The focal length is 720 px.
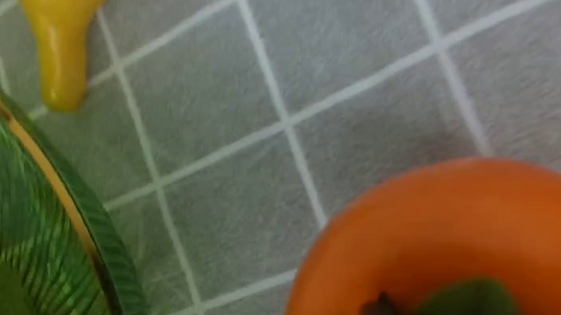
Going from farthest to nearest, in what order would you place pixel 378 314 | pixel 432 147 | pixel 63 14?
pixel 63 14
pixel 432 147
pixel 378 314

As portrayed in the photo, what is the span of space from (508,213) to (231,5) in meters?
0.125

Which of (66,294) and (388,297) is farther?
(66,294)

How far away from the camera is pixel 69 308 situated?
0.236 meters

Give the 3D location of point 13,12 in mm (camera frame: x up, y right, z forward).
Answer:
(50, -92, 257)

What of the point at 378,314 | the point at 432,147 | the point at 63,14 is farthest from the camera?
the point at 63,14

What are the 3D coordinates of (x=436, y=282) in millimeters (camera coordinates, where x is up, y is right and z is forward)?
(-20, 25, 113)

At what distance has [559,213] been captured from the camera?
0.110m

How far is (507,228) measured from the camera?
111mm

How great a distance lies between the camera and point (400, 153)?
0.185m

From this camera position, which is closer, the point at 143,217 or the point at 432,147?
the point at 432,147

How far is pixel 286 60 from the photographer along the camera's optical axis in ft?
0.669

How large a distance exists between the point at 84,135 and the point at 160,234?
44mm

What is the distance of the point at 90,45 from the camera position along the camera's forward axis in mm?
242

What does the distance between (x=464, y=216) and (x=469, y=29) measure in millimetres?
74

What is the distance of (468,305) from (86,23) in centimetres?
15.6

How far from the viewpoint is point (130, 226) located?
234 millimetres

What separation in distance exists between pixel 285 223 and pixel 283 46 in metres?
0.050

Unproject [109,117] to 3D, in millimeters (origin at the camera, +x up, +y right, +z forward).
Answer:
(13, -55, 238)

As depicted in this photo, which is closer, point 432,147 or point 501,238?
point 501,238

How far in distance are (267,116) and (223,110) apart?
0.016m

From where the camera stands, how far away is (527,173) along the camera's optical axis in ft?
0.387

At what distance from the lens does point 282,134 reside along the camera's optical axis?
0.205 m
